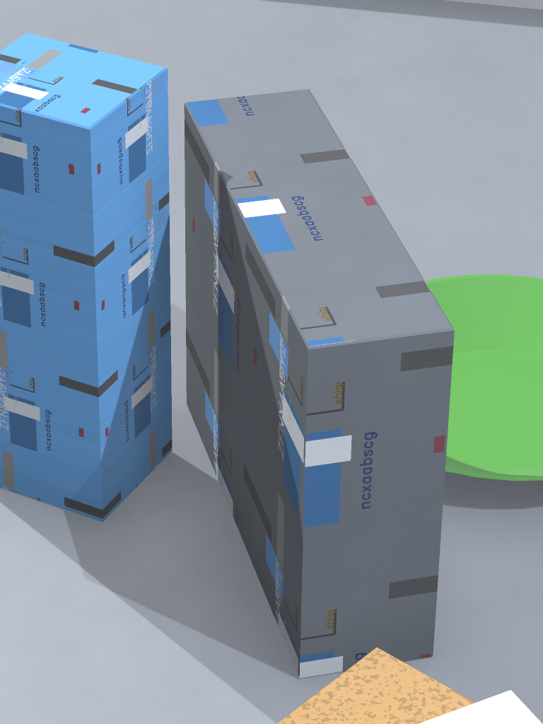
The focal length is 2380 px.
<question>Could you work out the distance between the box at (83,274) and the point at (4,310)?</question>
<answer>5.2 cm</answer>
<question>Could you work out the distance between the point at (508,411) and the point at (146,91)?</question>
<answer>26.4 cm</answer>
<question>Distance from camera: which is greater, the point at (242,31) or the box at (83,274)?</question>
<answer>the point at (242,31)</answer>
